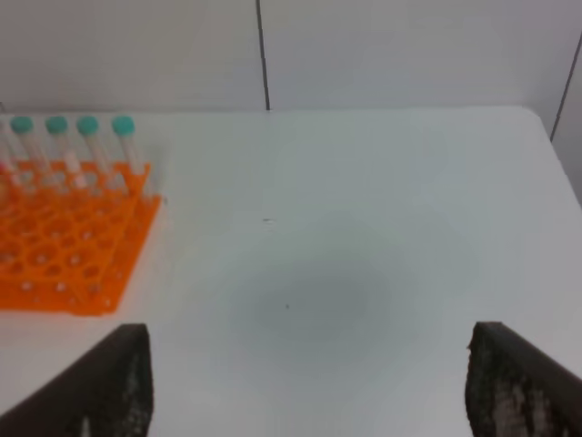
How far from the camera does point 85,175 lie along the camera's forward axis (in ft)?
1.931

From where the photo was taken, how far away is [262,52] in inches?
27.84

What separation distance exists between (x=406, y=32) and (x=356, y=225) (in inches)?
10.04

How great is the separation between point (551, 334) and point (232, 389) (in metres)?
0.277

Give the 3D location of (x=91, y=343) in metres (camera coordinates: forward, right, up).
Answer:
(0.502, -0.181, -0.111)

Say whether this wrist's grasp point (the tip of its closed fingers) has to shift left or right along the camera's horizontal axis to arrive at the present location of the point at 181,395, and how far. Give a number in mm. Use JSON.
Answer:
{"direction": "left", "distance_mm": 95}

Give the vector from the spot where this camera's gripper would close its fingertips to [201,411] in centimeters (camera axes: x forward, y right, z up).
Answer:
(32.9, -7.6, -12.5)

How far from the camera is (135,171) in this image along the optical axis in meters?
0.578

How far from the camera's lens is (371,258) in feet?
1.826

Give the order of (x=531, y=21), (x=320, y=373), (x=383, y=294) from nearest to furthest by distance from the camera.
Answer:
1. (x=320, y=373)
2. (x=383, y=294)
3. (x=531, y=21)

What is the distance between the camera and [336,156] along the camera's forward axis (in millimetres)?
681

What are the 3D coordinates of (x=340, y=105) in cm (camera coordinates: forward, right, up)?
(75.1, 6.4, 15.5)

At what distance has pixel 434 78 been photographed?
2.341ft

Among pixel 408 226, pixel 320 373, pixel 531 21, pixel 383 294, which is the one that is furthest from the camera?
pixel 531 21

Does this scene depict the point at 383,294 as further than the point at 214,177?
No

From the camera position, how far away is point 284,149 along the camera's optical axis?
69.5 centimetres

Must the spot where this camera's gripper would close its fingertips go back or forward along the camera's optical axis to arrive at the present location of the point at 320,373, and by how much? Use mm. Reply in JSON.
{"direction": "forward", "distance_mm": 347}

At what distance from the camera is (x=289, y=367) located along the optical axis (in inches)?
18.63

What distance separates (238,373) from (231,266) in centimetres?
12.2

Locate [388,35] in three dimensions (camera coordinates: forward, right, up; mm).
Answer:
(678, 116, 223)

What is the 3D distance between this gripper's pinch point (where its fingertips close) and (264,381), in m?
0.362

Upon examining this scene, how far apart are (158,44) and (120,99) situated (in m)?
0.110

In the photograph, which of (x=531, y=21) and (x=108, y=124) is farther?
(x=108, y=124)

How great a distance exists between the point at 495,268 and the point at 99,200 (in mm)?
398

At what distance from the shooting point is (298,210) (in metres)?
0.613

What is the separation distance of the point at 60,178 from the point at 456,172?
1.457ft

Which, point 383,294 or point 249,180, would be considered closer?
point 383,294
